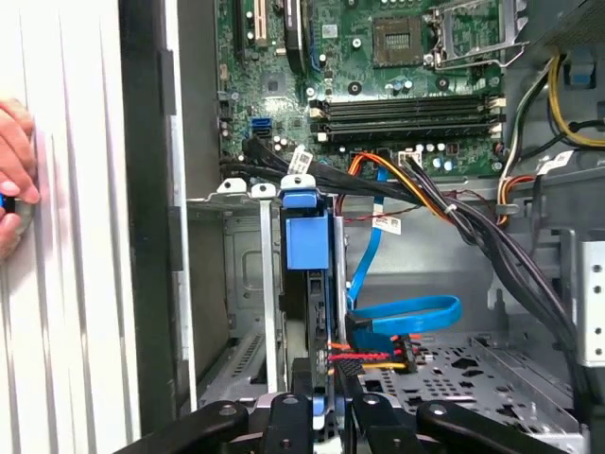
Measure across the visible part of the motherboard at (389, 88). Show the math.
Actual size ≈ 24.5 cm
Edge pixels: (219, 88), (502, 88)
Size in pixels = 502 − 219 = 283 px
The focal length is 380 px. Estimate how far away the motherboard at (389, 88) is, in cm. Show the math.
Depth = focal length × actual size / size in pixels = 380 × 24.5 / 283 = 32.9 cm
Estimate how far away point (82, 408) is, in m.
0.368
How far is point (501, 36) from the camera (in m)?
0.305
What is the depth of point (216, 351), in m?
0.290
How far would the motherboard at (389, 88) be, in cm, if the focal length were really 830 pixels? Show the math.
Depth = focal length × actual size / size in pixels = 830 × 24.5 / 283 = 71.9 cm
